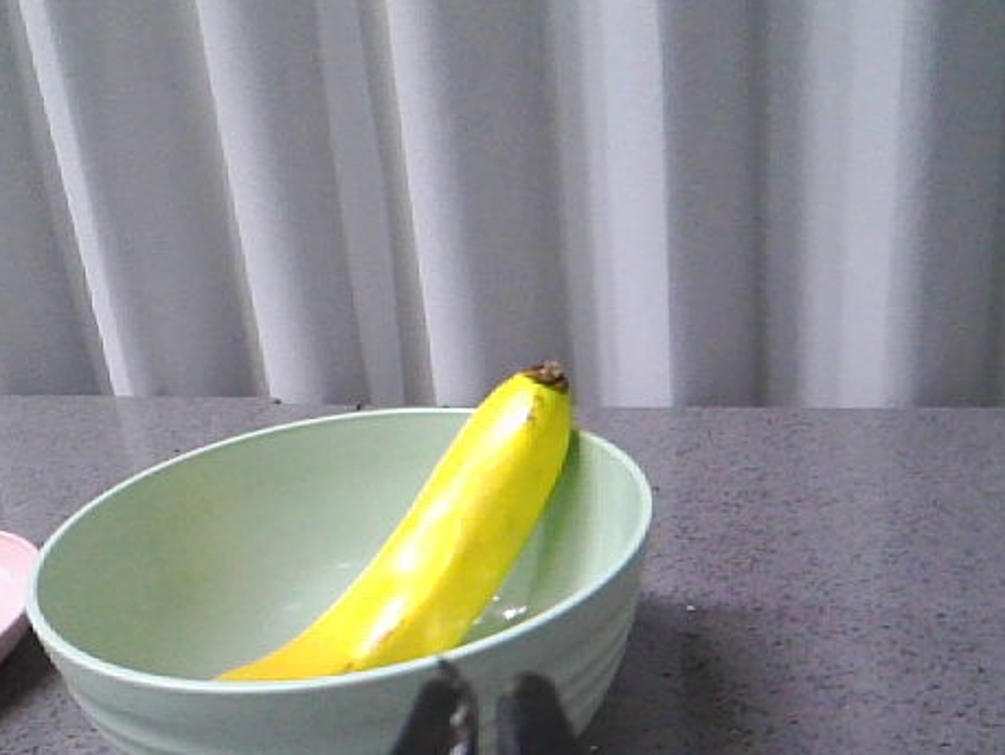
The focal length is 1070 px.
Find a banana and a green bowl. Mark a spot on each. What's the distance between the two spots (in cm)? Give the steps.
Banana: at (435, 543), depth ≈ 37.5 cm
Green bowl: at (205, 714), depth ≈ 26.1 cm
Offset in the image plane ≈ 6.1 cm
Depth offset = 37.5 - 26.1 = 11.4 cm
Straight-line distance = √(offset in the image plane² + depth offset²) = √(6.1² + 11.4²) = 12.9 cm
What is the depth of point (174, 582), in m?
0.403
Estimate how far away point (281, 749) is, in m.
0.266
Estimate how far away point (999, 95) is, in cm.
58.1
